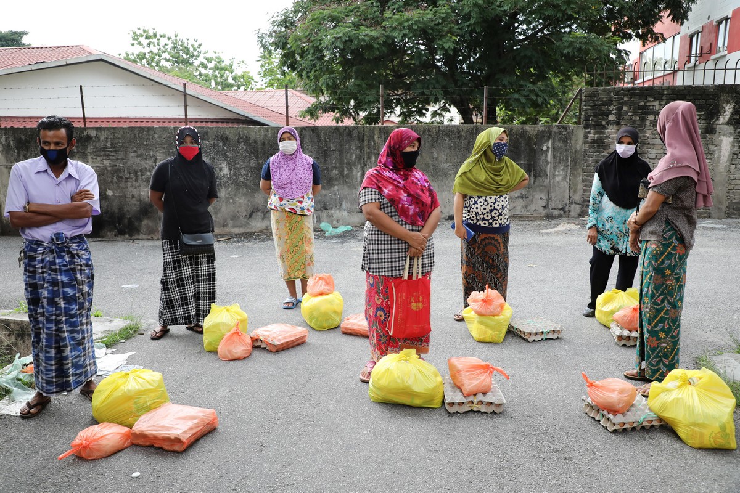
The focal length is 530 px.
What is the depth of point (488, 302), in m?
4.402
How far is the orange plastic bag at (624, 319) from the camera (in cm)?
432.4
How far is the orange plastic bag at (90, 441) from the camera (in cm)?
284.6
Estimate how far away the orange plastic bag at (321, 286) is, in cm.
500.8
